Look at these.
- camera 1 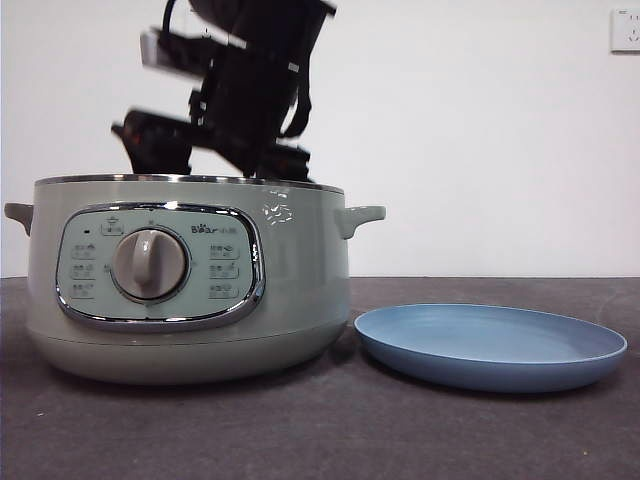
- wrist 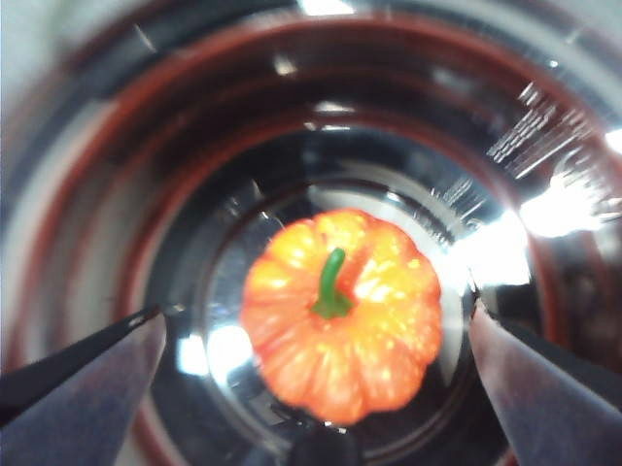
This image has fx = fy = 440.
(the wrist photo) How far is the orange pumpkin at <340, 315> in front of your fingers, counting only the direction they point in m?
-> 0.009m.
